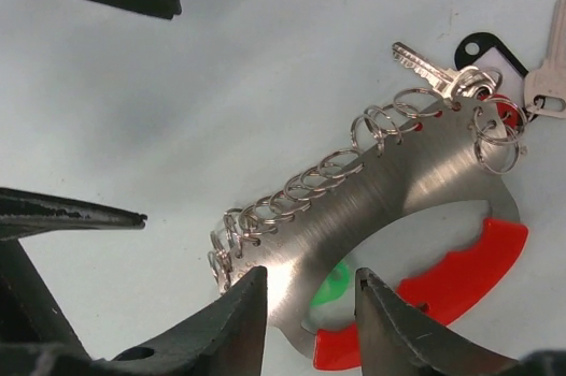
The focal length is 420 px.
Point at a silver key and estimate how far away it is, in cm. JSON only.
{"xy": [551, 81], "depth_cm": 18.7}
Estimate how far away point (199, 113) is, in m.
0.217
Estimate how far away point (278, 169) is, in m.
0.211
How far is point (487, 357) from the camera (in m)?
0.071
